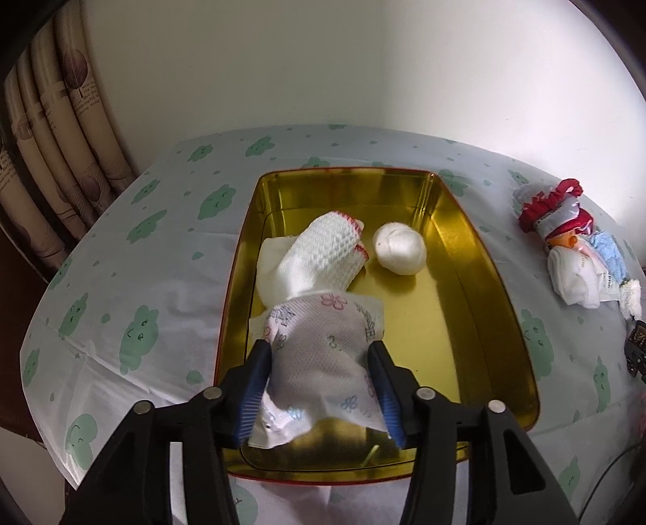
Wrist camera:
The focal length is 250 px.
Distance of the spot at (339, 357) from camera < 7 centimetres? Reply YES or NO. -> NO
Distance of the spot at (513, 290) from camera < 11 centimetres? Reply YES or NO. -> NO
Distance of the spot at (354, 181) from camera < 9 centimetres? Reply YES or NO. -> NO
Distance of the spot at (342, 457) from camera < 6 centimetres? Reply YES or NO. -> NO
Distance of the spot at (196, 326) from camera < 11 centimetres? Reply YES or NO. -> NO
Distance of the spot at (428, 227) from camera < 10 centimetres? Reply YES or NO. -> NO
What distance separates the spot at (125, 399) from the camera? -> about 13.1 centimetres
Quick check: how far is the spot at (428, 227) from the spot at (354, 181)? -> about 8.9 centimetres
